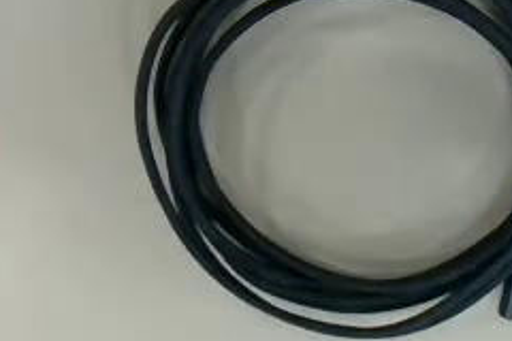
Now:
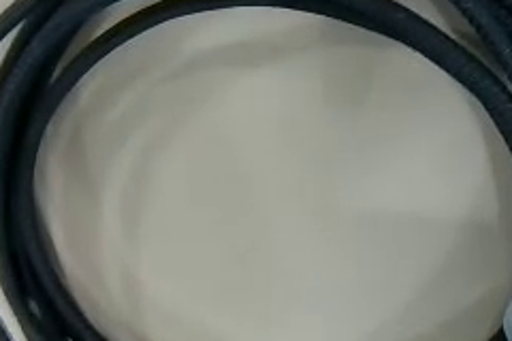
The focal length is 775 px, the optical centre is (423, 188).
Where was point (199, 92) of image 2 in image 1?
[316, 45]
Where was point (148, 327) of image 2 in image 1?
[268, 207]
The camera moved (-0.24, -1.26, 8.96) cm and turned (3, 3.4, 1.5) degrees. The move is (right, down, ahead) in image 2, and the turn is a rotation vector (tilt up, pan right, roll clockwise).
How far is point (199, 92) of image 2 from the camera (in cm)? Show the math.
Match in image 1: (316, 45)
Lens distortion: too large to triangulate
Depth ≈ 16.8 cm
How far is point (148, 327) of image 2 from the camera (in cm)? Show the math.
Match in image 1: (268, 207)
Lens distortion: too large to triangulate
Depth ≈ 19.2 cm
